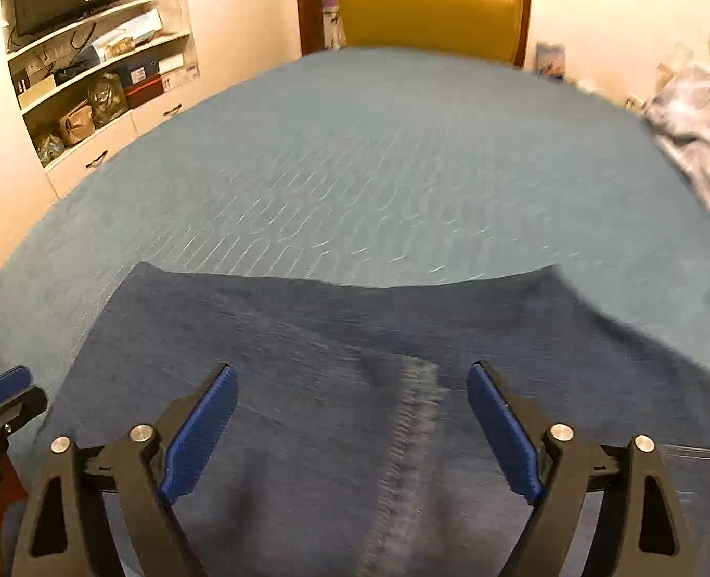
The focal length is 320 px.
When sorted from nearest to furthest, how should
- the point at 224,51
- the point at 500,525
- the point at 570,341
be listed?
the point at 500,525 < the point at 570,341 < the point at 224,51

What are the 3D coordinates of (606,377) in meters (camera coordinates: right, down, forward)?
(0.178, 0.064, 0.170)

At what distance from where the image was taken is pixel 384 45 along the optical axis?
3.992 ft

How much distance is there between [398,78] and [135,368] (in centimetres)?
85.0

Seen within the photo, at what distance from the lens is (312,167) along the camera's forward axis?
38.8 cm

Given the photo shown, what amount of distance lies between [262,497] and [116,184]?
0.53 metres

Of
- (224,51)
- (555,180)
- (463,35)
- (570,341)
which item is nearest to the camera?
(570,341)

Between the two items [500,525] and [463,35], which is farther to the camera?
[463,35]

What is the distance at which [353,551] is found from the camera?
0.13 metres

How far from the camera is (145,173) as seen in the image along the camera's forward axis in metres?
0.42

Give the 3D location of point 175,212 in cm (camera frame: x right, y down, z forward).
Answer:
(-21.8, -9.1, 34.0)

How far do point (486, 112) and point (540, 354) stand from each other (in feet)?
1.83

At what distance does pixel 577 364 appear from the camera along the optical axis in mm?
180

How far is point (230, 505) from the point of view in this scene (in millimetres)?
146

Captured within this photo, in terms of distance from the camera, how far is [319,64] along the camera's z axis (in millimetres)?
881

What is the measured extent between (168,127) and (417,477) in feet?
2.56

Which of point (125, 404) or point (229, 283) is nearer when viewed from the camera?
point (125, 404)

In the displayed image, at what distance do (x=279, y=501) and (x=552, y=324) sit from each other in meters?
0.21

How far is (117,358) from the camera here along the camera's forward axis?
208 millimetres

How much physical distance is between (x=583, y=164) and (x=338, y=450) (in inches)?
22.19

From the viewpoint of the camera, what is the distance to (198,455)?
74 millimetres

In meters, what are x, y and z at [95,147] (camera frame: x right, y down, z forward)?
(-1.230, -0.659, 1.046)

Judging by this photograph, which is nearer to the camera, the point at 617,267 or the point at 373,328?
the point at 373,328
